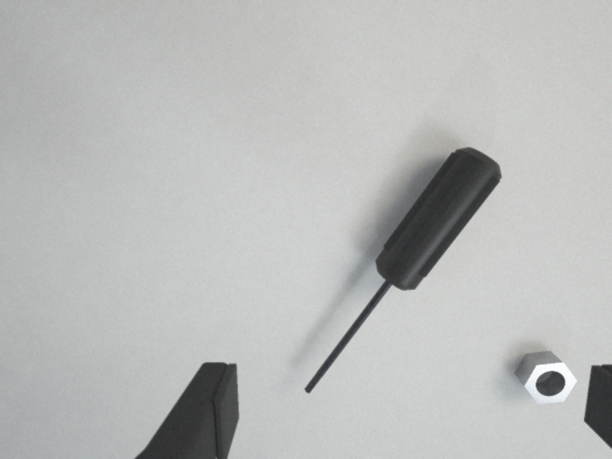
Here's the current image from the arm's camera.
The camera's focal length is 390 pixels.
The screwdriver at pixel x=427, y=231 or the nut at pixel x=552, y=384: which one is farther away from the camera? nut
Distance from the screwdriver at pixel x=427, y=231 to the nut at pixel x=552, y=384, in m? 0.101
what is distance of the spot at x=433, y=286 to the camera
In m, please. 0.175
